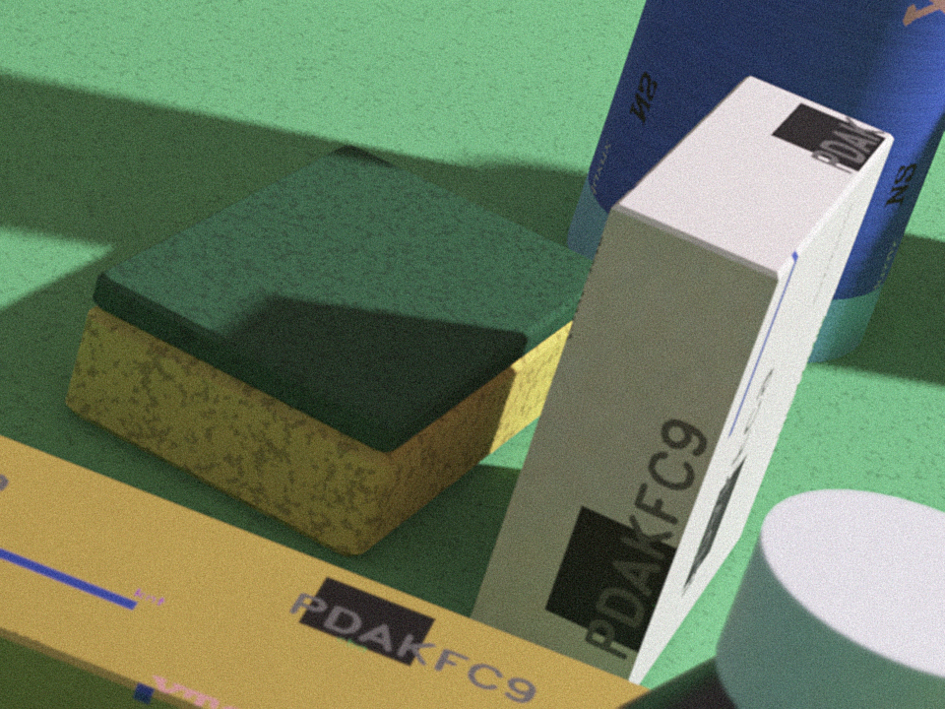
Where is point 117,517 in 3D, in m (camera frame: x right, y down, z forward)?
(-0.049, 0.023, 0.420)

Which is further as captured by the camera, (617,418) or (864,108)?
(864,108)

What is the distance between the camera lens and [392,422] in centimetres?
48.9

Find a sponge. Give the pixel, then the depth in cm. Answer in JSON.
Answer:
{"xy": [330, 345], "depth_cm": 50.6}

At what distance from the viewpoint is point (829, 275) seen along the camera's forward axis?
0.504m

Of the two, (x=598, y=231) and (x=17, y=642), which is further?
(x=598, y=231)

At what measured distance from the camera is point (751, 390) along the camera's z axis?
46.9 centimetres

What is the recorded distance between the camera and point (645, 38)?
61.0 cm

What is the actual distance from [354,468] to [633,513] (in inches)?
2.05

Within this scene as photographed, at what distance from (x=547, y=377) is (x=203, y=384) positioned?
0.260 ft

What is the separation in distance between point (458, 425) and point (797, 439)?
3.81 inches

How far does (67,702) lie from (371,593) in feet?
0.167

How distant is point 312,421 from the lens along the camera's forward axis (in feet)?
1.627

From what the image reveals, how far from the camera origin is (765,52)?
58.6 cm

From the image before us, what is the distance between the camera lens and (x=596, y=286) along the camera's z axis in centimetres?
45.5

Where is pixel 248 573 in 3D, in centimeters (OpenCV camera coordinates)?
(-3.1, 3.0, 41.7)

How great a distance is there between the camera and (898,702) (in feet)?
0.848

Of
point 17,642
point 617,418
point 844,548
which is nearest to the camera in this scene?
point 844,548
